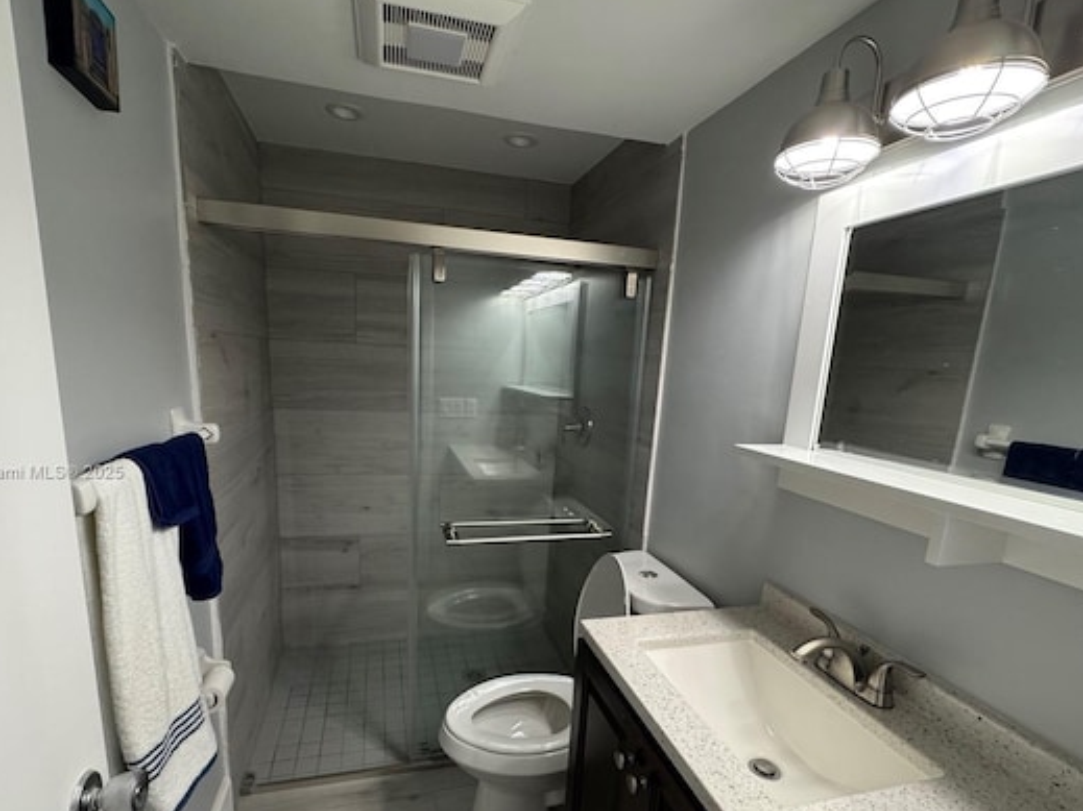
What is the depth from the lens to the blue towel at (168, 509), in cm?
119.6
